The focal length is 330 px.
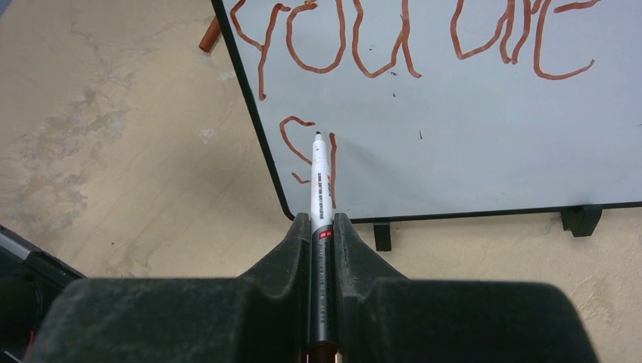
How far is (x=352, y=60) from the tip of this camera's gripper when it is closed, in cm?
9.6

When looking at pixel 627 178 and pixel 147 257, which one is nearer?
pixel 627 178

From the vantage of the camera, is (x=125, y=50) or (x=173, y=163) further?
(x=125, y=50)

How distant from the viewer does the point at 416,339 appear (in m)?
0.03

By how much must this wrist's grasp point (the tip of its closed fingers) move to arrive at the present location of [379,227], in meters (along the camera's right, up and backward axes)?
(0.044, -0.017, -0.119)

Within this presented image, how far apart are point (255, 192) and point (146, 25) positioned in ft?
0.82

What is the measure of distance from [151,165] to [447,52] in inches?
11.93

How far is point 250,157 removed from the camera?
33.0 cm

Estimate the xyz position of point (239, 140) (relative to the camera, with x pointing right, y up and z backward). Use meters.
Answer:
(-0.090, 0.048, -0.335)

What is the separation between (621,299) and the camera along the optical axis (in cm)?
26.2

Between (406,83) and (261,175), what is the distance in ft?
0.59

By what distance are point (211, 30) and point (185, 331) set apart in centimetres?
39.1

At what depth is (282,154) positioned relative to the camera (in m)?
0.24

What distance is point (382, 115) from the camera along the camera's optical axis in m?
0.21

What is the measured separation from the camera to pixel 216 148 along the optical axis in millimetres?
337

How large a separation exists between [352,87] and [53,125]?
370mm

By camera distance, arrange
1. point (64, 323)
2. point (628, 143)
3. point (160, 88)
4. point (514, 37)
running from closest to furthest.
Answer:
point (64, 323), point (514, 37), point (628, 143), point (160, 88)

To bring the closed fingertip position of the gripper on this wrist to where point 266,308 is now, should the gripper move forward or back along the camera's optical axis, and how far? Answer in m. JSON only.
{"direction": "back", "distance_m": 0.113}

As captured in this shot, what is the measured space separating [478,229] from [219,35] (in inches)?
13.24

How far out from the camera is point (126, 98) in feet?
1.19

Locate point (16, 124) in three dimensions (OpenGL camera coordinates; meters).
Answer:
(-0.361, 0.073, -0.377)

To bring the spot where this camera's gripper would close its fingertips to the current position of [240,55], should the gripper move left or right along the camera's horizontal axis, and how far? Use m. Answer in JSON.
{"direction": "left", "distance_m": 0.048}

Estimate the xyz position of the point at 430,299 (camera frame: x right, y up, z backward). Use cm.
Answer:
(1.1, -1.2, -3.3)

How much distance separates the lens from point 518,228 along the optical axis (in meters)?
0.28

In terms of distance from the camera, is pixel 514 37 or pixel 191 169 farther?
pixel 191 169

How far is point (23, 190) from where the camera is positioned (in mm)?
356

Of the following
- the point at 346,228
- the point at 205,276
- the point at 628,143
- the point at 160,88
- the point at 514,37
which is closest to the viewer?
the point at 346,228
